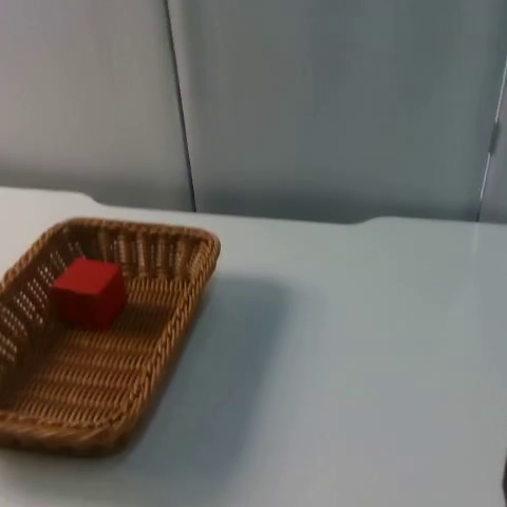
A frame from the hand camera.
> Looking at the picture, what's the actual width of the red cube? Round it. Reply in plain English.
It's about 7 cm across.
> What's the spatial distance between the basket near (60, 388) and the red cube near (88, 293)? Round it. Reply in plain English.
10 cm or so.
> Tell me the distance between the camera and the basket. Round it. Reply in plain English.
60 cm from the camera.
